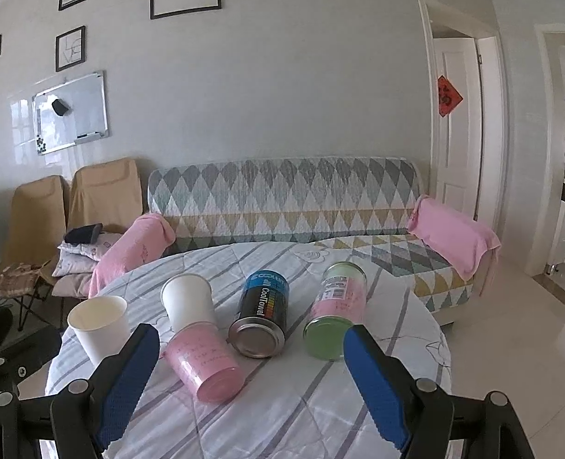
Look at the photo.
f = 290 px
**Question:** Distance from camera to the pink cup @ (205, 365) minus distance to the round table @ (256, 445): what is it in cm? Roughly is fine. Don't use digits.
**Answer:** four centimetres

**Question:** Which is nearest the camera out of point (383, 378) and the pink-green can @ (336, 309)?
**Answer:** point (383, 378)

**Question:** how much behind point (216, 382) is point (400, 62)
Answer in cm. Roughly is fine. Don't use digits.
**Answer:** one hundred thirty-one centimetres

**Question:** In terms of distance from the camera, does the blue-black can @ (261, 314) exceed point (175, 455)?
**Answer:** yes

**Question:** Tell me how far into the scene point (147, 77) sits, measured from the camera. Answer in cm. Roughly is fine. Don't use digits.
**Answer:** one hundred thirty-five centimetres

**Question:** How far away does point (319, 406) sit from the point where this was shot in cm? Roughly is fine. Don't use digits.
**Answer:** twenty-four centimetres

